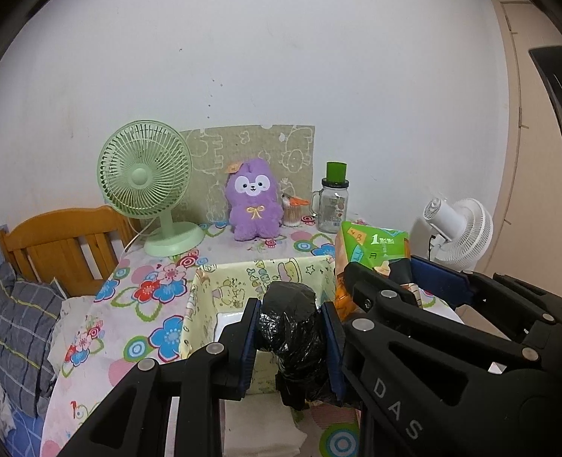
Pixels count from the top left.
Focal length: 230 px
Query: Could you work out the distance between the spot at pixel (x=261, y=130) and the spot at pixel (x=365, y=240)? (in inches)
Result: 22.0 in.
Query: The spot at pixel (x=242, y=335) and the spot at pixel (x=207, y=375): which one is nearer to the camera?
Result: The spot at pixel (x=207, y=375).
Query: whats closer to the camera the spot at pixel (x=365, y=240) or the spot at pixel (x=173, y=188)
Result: The spot at pixel (x=365, y=240).
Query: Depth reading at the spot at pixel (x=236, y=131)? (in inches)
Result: 23.6 in.
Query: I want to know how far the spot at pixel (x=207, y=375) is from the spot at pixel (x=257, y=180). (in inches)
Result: 22.0 in.
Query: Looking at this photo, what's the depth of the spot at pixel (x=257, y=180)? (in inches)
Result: 23.2 in.
